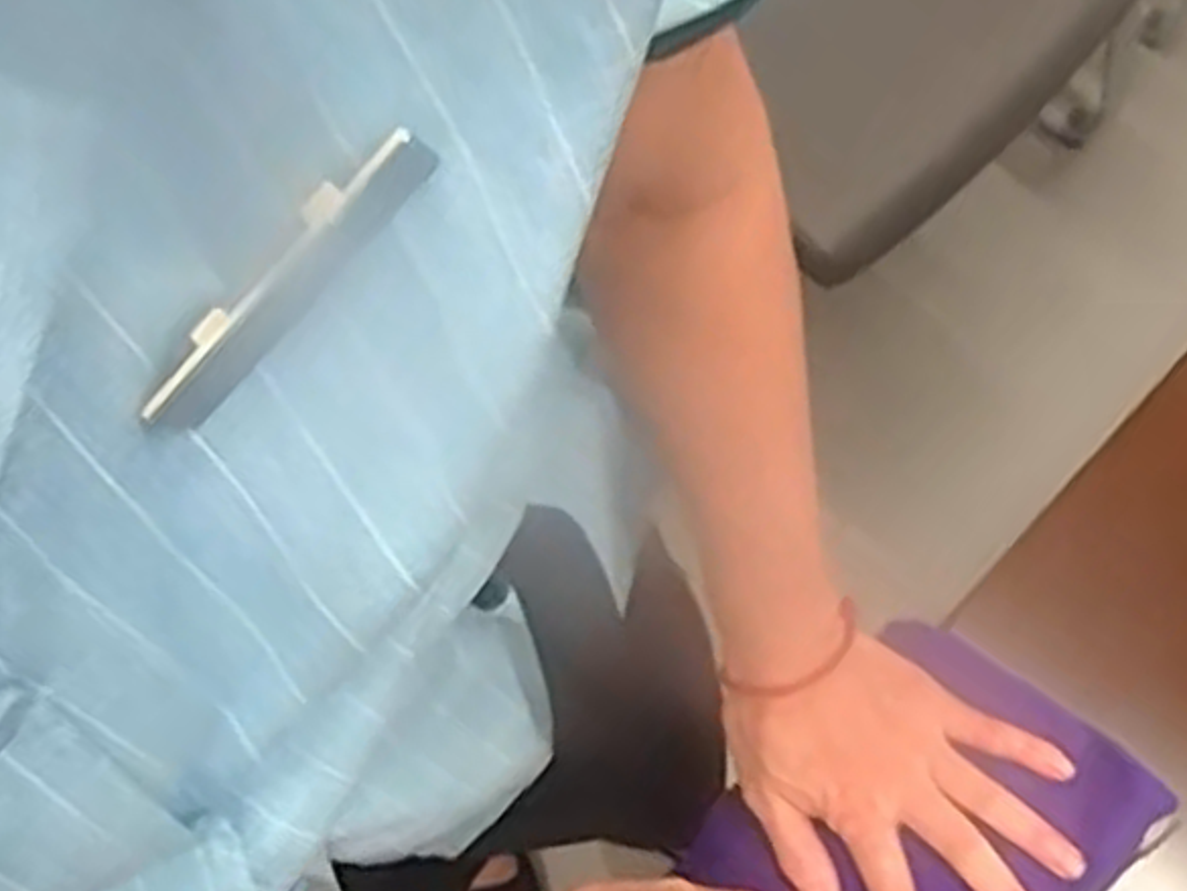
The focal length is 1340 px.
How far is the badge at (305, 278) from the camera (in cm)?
24.6
